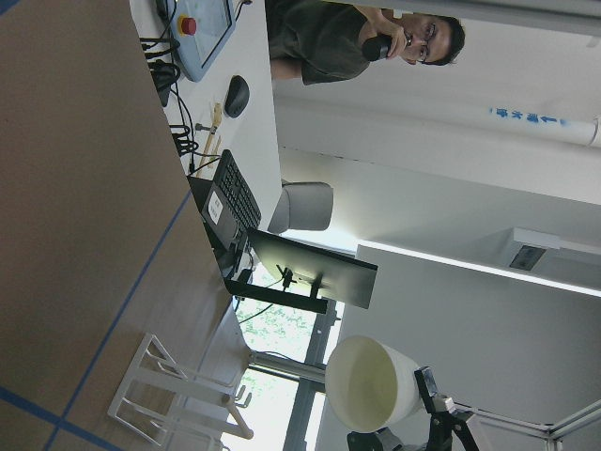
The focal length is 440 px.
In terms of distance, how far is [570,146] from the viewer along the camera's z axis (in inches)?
91.21

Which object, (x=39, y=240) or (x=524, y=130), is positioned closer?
(x=39, y=240)

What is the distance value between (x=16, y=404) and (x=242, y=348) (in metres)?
0.877

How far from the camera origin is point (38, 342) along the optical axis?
0.484 m

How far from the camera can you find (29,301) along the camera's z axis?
46.1 centimetres

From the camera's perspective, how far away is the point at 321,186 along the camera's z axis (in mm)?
2318

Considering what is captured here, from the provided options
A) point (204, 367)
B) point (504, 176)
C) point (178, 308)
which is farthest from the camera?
point (504, 176)

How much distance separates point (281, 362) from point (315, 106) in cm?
165.3

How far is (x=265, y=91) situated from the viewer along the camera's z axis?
1355mm

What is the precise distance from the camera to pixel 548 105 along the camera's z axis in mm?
2510

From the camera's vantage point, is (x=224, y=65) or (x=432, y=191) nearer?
(x=224, y=65)

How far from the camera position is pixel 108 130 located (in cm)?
52.7

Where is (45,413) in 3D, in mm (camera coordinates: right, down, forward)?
(-303, 221, 516)

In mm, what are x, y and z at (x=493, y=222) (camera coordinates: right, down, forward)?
(1077, -33, 2441)

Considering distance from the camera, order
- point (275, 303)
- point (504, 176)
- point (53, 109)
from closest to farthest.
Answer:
point (53, 109)
point (275, 303)
point (504, 176)

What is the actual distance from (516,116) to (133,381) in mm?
2270

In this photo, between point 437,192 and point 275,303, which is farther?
point 437,192

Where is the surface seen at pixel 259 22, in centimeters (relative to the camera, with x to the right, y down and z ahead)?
(-11.3, -56.3, 119.2)

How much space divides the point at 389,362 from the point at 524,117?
2248 millimetres

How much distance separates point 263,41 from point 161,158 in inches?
29.28

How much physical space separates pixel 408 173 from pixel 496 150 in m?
0.488

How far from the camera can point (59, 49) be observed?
16.88 inches

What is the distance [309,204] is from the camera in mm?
2438
